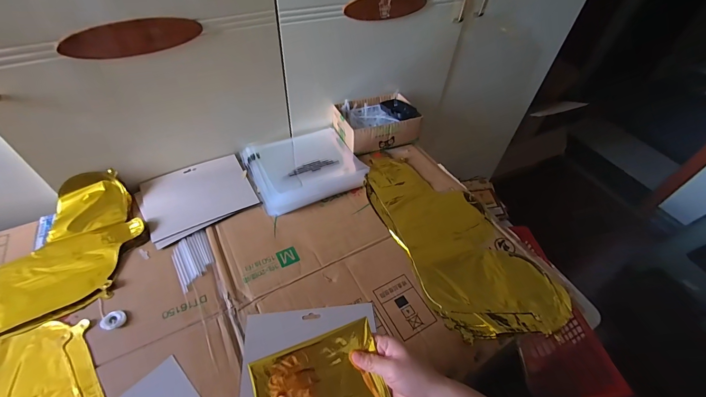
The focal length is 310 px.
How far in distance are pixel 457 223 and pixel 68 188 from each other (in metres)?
0.745

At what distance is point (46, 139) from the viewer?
513 millimetres

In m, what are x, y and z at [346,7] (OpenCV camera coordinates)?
(-0.014, -0.377, 0.620)

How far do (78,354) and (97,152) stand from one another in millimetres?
338

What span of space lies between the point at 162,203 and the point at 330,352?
450 millimetres

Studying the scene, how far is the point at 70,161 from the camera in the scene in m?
0.554

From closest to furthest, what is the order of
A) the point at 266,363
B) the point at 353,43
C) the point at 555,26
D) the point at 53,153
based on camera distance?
the point at 266,363
the point at 53,153
the point at 353,43
the point at 555,26

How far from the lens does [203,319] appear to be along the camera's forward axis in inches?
18.77

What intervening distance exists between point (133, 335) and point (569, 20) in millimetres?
1399

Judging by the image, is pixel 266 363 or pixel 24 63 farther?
pixel 24 63

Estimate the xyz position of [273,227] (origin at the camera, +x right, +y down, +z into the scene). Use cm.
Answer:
(-15.2, 5.5, 59.9)

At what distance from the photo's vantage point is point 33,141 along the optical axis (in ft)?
1.656

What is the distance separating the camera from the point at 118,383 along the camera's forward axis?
16.49 inches

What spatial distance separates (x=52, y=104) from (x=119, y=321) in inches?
13.89

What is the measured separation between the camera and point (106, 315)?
46.9 centimetres

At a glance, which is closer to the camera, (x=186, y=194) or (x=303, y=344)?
(x=303, y=344)

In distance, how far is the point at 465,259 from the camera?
578 mm

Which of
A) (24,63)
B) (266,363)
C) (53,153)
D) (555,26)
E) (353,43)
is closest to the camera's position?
(266,363)

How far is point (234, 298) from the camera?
501 mm

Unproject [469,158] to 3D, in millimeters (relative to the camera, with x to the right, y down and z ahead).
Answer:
(499, -172, 1342)

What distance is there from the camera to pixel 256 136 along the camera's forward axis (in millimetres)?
737

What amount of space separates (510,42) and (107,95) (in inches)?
47.75

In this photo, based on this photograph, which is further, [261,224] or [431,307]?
[261,224]
